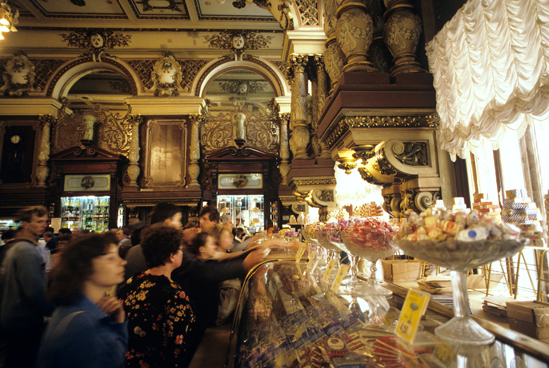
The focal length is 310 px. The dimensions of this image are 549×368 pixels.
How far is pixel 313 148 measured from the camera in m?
5.78

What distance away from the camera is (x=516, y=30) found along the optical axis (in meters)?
2.01

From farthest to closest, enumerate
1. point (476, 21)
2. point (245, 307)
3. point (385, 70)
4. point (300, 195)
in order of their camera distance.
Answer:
1. point (300, 195)
2. point (385, 70)
3. point (476, 21)
4. point (245, 307)

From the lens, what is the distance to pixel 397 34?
2469 millimetres

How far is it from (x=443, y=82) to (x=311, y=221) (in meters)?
4.09

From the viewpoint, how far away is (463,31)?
2.33 m

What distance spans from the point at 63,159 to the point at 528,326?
1177 cm

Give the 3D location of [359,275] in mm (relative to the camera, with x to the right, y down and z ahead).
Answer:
(533, 572, 1953)

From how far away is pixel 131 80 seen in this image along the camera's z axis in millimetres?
10492

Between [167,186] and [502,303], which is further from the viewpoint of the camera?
[167,186]

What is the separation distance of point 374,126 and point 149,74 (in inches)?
401

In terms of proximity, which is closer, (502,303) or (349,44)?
(502,303)

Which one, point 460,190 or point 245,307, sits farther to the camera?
point 460,190

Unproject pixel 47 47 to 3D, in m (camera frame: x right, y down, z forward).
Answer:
(-7.51, -4.50, 10.36)

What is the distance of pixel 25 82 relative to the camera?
10.2 metres

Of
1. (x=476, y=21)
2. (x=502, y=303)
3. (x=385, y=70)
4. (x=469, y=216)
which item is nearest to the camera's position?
(x=469, y=216)

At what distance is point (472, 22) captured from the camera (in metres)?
2.28

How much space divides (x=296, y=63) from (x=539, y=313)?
17.7ft

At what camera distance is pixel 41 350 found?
1.11 metres

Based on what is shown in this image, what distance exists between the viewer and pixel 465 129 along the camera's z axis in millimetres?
2271

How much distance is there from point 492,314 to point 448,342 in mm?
502

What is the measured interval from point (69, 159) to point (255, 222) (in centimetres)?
627

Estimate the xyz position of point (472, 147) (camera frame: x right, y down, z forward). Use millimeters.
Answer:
(1456, -265, 2295)
